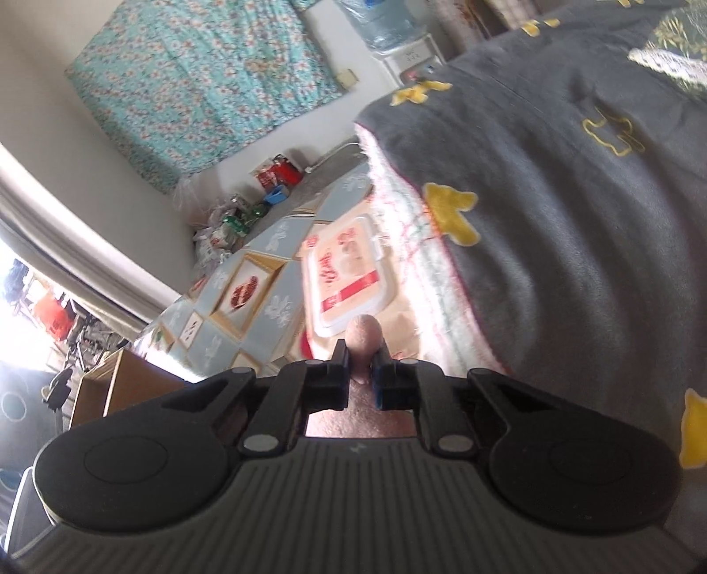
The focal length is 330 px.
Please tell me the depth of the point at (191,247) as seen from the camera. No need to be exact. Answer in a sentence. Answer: Along the camera's viewing axis, the point at (191,247) is 71 inches out.
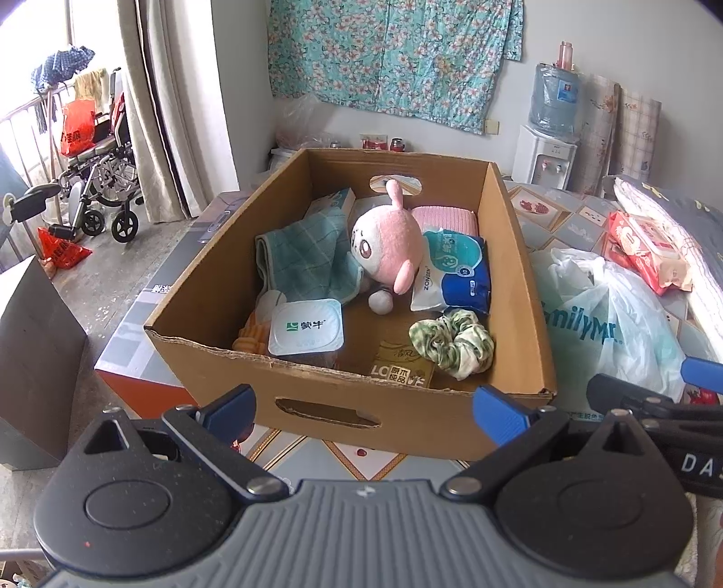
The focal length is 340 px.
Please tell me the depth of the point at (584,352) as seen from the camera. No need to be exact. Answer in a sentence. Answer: Along the camera's viewing axis, the point at (584,352) is 10 inches out.
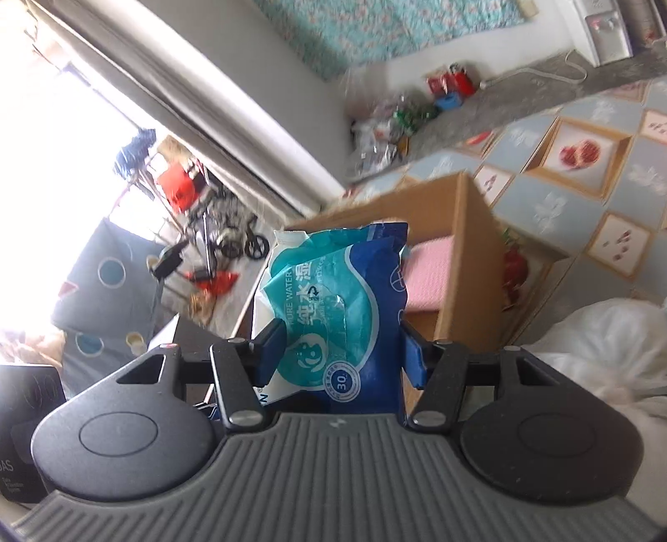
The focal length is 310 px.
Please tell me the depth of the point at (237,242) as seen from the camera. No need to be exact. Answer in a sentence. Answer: Along the camera's viewing axis, the point at (237,242) is 86 inches out.
